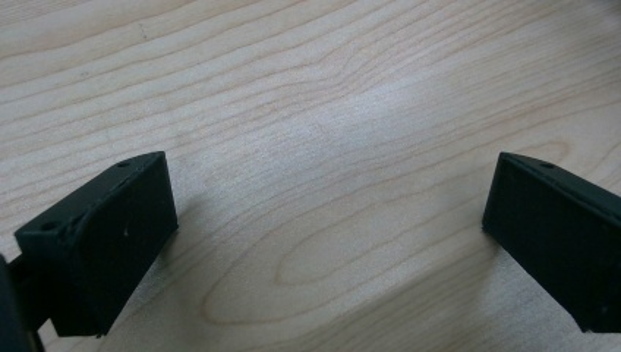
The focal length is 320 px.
- pixel (x=196, y=324) vs pixel (x=526, y=173), which is further away
- Pixel (x=196, y=324), I'd say.
- Hey, which is nearer the camera, pixel (x=489, y=251) or pixel (x=573, y=74)?
- Pixel (x=489, y=251) is closer to the camera.
- depth of pixel (x=334, y=150)
In m, please. Round it.
- About 0.13 meters from the camera.
- Give me the range from the camera to pixel (x=284, y=257). In m, please. Round it.
- Depth: 0.12 meters.
- From the camera, how far is pixel (x=239, y=308) (m)? Round it.
- 0.11 meters.
- how far apart pixel (x=196, y=324) and pixel (x=489, y=251)
In m, please. Round it.
- Roughly 0.11 meters.
- Give an estimate of the distance between pixel (x=334, y=150) and pixel (x=526, y=173). In m, please. Round it.
- Close to 0.07 meters.
